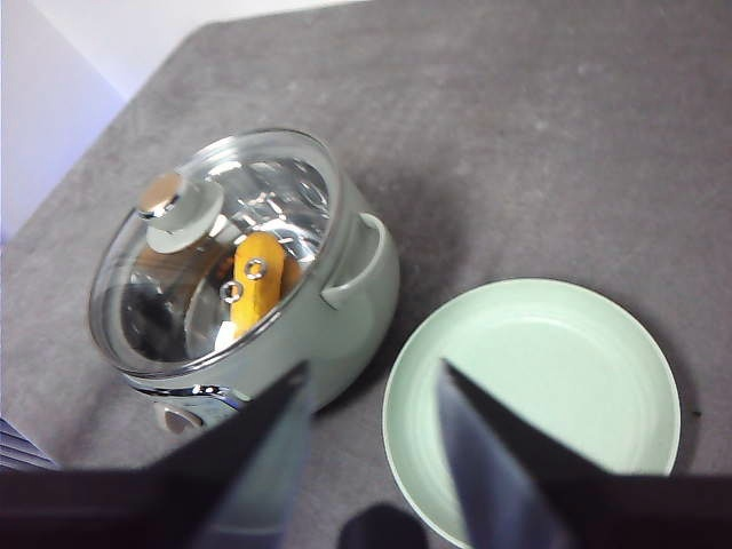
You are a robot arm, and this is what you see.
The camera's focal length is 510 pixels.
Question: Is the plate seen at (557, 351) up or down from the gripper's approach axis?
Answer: Down

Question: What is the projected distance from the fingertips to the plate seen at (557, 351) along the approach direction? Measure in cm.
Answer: 22.4 cm

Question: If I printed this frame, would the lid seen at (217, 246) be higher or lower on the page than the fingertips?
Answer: Higher

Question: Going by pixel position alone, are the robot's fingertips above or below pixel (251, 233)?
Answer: Below

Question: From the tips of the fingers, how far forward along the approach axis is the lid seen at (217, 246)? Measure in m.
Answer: 0.348 m

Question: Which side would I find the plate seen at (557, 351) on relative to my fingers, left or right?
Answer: Right

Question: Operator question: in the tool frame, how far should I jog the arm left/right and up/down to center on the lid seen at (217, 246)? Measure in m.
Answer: Left: 0.148 m, down: 0.080 m

